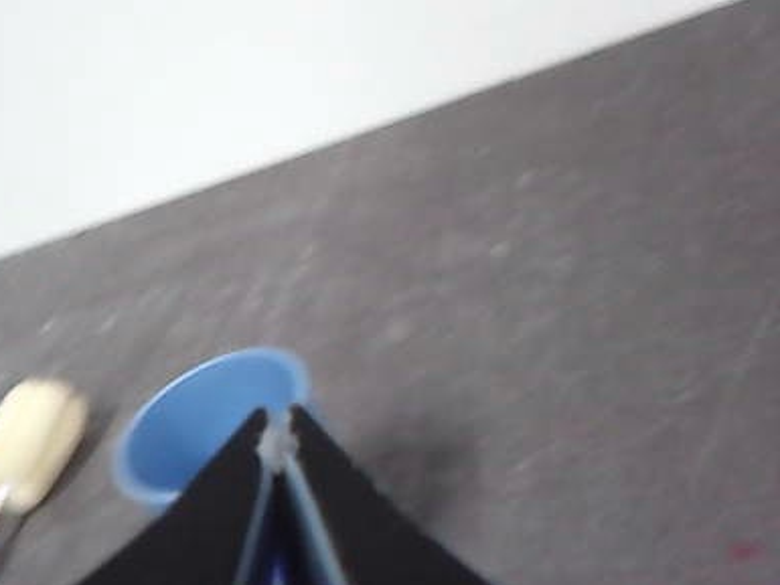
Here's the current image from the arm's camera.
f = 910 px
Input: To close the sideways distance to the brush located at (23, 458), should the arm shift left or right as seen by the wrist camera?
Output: left
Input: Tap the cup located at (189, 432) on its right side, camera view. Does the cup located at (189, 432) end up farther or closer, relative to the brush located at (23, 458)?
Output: closer
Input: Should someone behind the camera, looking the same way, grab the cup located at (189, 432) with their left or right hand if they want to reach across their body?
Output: right
